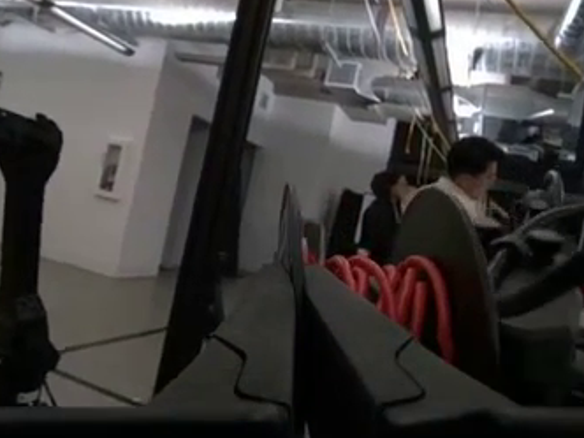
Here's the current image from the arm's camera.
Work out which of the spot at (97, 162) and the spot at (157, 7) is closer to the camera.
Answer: Should be the spot at (157, 7).
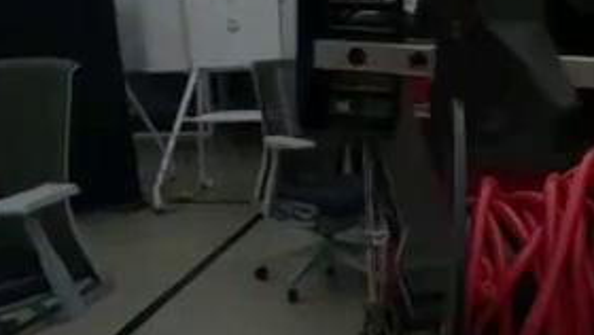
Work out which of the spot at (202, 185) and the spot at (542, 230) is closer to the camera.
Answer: Should be the spot at (542, 230).
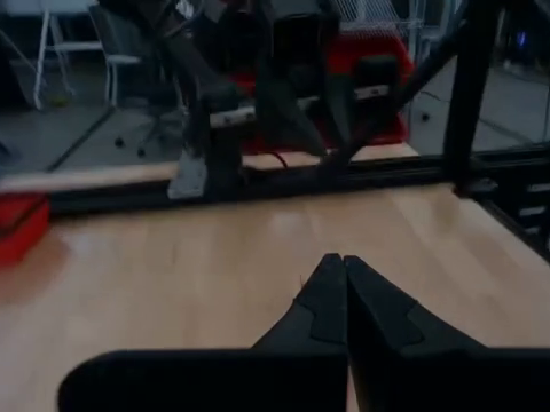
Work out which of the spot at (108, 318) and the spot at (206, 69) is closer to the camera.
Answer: Should be the spot at (108, 318).
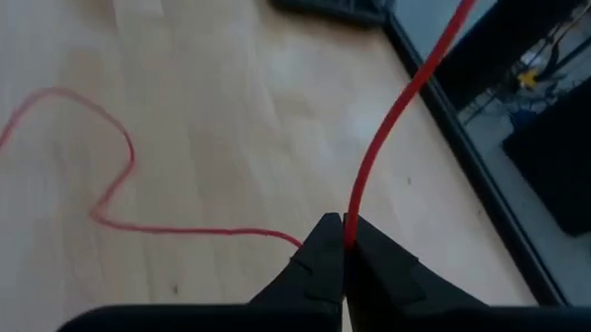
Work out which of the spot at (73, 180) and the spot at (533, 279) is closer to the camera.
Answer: Should be the spot at (73, 180).
